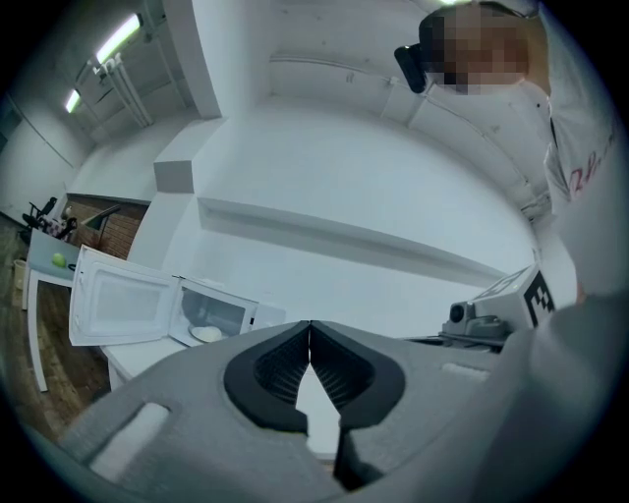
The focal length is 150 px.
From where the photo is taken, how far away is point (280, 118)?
1107mm

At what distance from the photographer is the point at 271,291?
805mm

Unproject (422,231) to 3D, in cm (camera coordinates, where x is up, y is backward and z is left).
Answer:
(11.6, -83.3, -71.8)

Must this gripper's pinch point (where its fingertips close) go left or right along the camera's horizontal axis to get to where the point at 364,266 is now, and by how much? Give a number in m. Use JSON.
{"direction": "right", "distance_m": 0.317}

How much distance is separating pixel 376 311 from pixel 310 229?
0.656 m

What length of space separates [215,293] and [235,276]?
0.365 m

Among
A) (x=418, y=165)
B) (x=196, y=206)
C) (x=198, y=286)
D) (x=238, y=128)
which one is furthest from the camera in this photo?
(x=418, y=165)

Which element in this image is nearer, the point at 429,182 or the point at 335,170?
the point at 335,170

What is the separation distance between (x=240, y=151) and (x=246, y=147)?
0.058 metres

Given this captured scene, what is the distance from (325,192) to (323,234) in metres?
0.263

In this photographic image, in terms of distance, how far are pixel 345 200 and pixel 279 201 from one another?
0.384m

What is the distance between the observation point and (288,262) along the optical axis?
864mm

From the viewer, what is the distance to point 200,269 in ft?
2.645

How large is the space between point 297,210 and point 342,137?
33.72 inches

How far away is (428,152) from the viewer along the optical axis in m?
1.180

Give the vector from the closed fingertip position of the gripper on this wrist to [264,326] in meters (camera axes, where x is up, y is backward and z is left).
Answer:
(-0.190, -0.311, 0.155)

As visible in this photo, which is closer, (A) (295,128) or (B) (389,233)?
(B) (389,233)

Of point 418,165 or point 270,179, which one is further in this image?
point 418,165

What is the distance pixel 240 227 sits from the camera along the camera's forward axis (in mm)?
915

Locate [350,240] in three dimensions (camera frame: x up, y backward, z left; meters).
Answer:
(0.058, -0.938, -0.249)

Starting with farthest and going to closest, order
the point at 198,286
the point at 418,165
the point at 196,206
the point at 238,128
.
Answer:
1. the point at 418,165
2. the point at 238,128
3. the point at 196,206
4. the point at 198,286

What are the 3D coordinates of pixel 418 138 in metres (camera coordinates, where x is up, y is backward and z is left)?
(1.294, -1.259, -1.235)

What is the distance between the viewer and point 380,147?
1.075 metres

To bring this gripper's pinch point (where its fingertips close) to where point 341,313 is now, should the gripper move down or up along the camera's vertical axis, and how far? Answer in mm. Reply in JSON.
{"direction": "down", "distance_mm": 314}

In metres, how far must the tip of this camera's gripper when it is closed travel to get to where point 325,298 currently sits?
0.742

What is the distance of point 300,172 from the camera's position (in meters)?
0.891

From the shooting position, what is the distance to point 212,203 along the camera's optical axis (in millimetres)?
845
